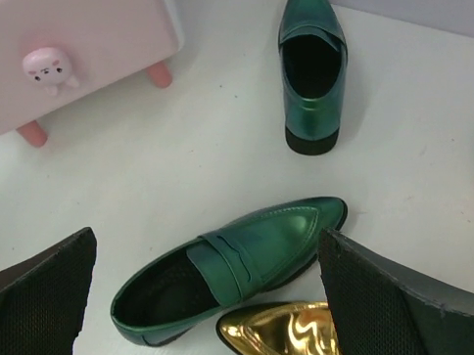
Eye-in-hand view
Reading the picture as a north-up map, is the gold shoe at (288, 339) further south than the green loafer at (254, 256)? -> yes
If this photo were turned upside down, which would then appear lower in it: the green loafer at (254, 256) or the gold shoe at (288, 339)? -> the green loafer
